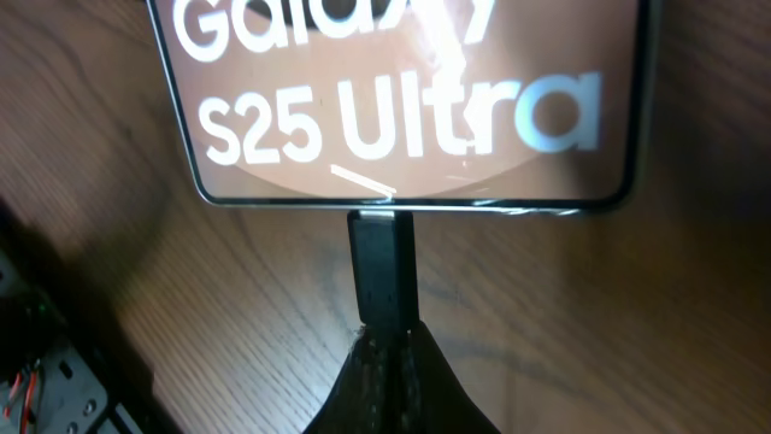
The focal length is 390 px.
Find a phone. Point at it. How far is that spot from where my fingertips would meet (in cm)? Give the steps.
Where the fingertips would meet: at (380, 359), depth ≈ 9.5 cm
Phone: at (365, 104), depth ≈ 6.5 cm
Ahead = object depth - fingertip depth = 6.5 - 9.5 = -3.0 cm
Right of the fingertips ≈ -0.2 cm
Down from the fingertips ≈ -5.3 cm
Distance = √(ahead² + right² + down²) = √((-3.0)² + (-0.2)² + (-5.3)²) = 6.1 cm
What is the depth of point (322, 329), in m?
0.269
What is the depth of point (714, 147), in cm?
24.0
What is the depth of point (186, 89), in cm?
7.3
